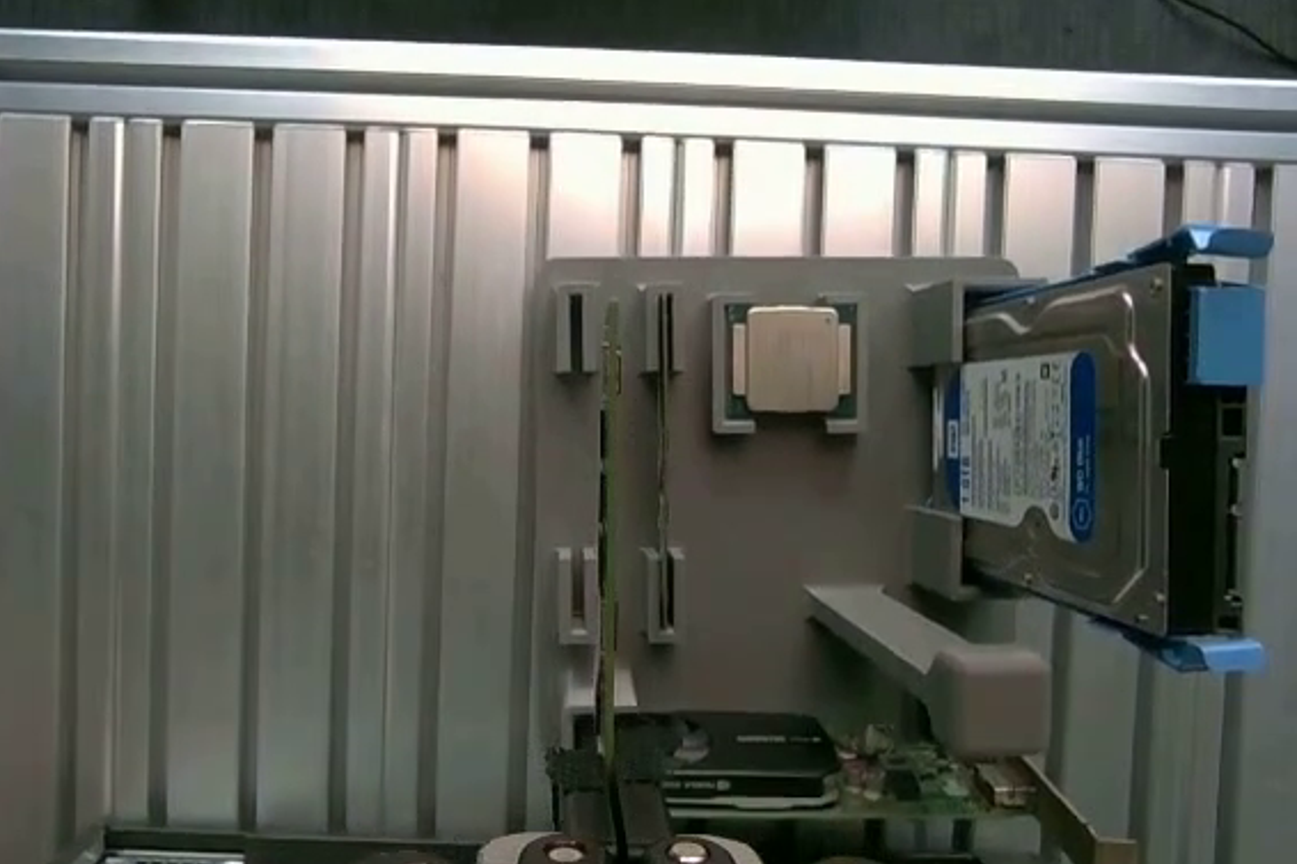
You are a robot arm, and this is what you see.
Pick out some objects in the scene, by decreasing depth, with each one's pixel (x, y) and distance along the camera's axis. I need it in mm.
1. black solid state drive: [752, 759]; 328 mm
2. silver hard drive: [1082, 468]; 277 mm

